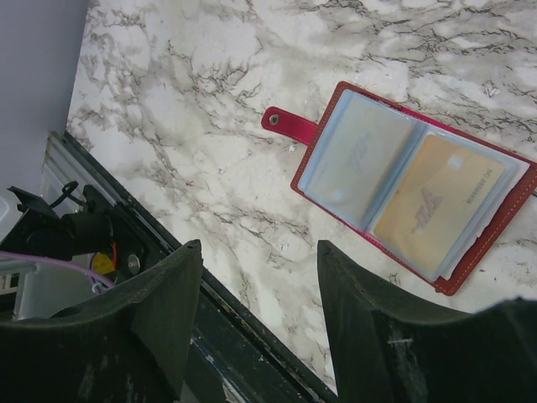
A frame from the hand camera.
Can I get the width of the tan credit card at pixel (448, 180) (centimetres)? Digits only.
5.2
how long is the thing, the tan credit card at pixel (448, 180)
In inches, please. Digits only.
3.3
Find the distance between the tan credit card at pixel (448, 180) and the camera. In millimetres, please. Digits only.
223
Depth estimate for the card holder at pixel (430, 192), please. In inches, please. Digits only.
9.1
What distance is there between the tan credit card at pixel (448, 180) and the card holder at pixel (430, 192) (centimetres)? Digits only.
1.5
